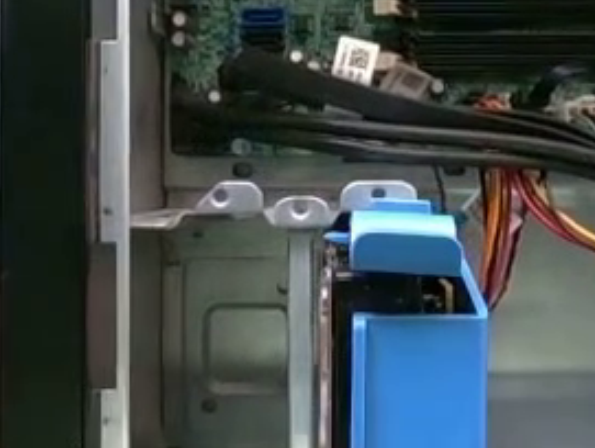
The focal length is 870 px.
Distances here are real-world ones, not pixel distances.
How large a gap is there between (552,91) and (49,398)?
215 mm

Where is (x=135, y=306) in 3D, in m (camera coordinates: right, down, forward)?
(-0.036, 0.018, 0.198)

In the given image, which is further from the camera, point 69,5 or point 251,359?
point 251,359

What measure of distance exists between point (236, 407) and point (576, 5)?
0.207 metres

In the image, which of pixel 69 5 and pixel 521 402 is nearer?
pixel 69 5

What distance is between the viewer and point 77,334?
18.6 cm

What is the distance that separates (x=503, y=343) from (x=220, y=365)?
11.4 centimetres

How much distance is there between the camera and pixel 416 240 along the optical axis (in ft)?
0.424

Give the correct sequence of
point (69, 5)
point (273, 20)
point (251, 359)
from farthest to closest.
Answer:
point (251, 359) → point (273, 20) → point (69, 5)

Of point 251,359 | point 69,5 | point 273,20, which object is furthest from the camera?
point 251,359

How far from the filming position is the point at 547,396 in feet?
1.152

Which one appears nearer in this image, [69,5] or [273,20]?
[69,5]

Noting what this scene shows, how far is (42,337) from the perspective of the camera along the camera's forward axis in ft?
0.610

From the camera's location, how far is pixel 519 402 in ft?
1.153

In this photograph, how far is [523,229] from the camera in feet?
1.153

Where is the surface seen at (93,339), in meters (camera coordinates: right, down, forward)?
(-0.044, 0.025, 0.190)

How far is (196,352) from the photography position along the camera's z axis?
13.99 inches

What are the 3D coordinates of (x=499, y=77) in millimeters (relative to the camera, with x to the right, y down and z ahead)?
(77, -56, 327)

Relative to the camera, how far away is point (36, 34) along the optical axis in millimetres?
184

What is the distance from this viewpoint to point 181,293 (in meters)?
0.355

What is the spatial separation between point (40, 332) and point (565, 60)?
225 mm

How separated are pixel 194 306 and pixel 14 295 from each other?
171 millimetres

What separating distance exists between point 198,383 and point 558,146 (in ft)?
0.568
